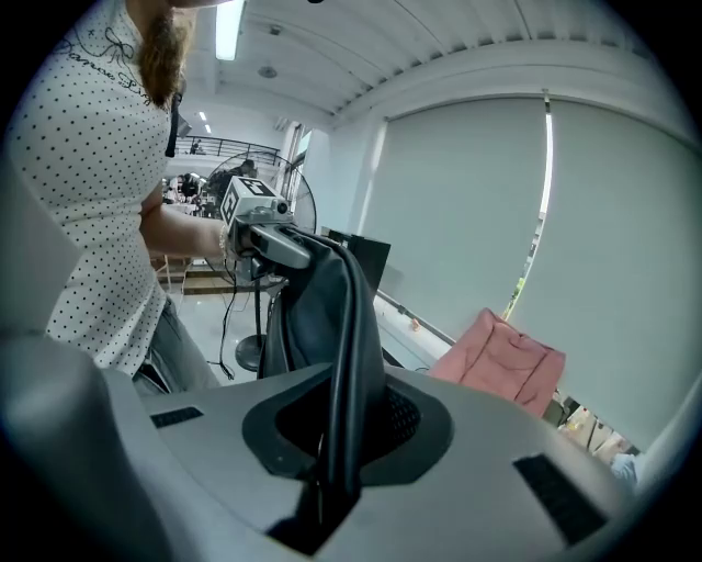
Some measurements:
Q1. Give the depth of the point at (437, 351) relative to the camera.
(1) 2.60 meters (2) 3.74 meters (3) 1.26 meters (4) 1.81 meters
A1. (3) 1.26 meters

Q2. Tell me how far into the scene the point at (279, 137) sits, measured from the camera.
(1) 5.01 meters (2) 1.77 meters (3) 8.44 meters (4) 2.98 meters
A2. (1) 5.01 meters

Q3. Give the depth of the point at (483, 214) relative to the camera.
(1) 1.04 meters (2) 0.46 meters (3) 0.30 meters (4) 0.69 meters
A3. (1) 1.04 meters

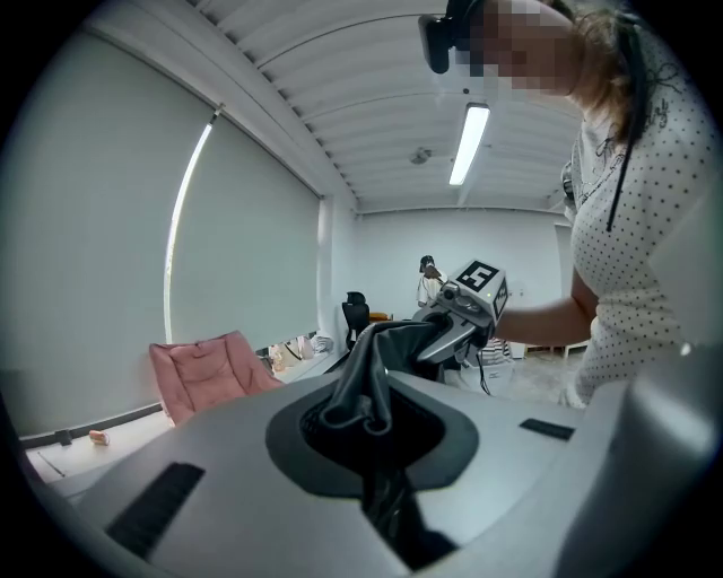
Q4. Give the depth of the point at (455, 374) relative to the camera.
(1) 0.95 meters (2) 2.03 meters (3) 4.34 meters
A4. (2) 2.03 meters

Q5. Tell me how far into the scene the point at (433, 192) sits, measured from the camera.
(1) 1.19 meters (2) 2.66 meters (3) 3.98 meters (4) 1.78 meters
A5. (2) 2.66 meters

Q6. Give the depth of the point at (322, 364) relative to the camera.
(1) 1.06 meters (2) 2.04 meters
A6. (2) 2.04 meters

